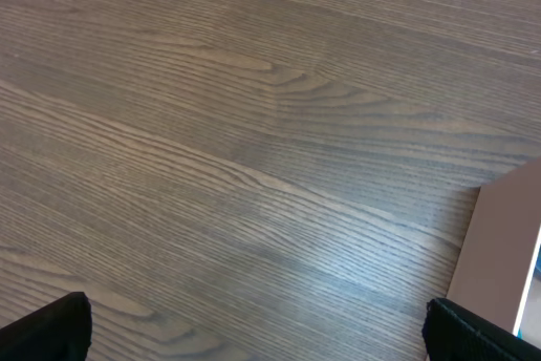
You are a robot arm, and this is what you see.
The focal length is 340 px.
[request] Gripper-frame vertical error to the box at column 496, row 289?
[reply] 9.0 cm down.
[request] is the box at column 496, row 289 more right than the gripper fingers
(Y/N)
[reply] Y.
